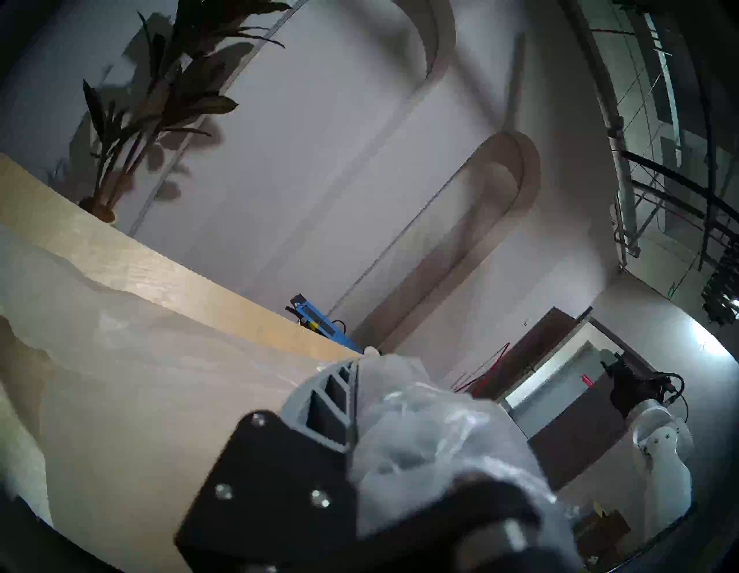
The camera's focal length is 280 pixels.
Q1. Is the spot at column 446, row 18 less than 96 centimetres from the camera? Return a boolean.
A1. False

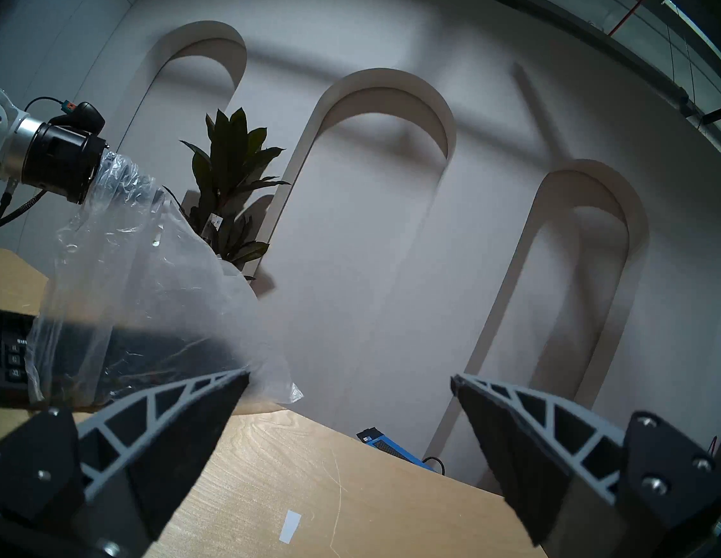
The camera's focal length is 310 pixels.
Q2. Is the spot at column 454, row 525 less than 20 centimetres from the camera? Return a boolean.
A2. False

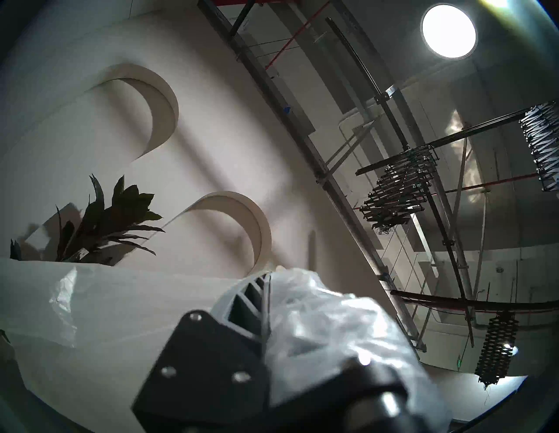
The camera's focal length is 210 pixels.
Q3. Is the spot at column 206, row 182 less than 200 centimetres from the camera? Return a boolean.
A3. True

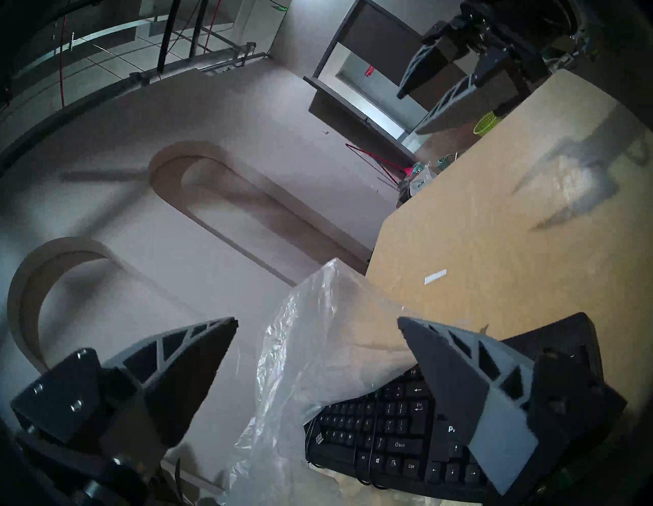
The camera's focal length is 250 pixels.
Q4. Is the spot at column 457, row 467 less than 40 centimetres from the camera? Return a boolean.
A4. True

